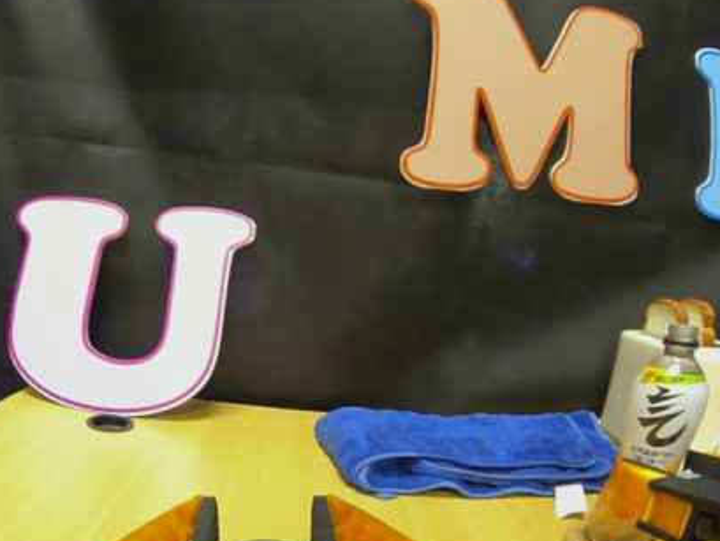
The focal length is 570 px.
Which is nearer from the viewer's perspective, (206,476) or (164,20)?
(206,476)

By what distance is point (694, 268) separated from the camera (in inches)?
30.08

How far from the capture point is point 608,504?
1.230 feet

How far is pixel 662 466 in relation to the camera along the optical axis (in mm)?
352

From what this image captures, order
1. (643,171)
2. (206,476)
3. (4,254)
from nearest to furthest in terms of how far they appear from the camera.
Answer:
(206,476), (4,254), (643,171)

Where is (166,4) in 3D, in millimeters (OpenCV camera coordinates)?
(-245, -403, 638)

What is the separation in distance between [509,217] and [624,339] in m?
0.24

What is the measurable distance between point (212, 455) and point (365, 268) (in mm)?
318

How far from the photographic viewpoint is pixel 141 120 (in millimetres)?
655

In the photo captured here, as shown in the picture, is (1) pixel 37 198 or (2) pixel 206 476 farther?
(1) pixel 37 198

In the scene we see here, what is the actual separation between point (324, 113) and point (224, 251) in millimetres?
231

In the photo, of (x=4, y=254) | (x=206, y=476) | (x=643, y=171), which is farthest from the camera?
(x=643, y=171)

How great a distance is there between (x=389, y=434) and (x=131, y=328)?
0.36 m

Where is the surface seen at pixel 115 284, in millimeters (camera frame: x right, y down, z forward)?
(-307, 22, 662)

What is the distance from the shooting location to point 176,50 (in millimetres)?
649

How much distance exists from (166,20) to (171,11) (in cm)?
1.6

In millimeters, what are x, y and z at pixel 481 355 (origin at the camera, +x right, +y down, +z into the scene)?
(164, 127, 732)

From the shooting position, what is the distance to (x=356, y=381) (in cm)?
72.6

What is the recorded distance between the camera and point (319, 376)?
719 mm

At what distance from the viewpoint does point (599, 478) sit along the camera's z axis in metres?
0.51

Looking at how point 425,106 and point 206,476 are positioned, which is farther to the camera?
point 425,106

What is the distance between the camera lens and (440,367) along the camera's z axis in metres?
0.73

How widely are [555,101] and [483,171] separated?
0.514 ft
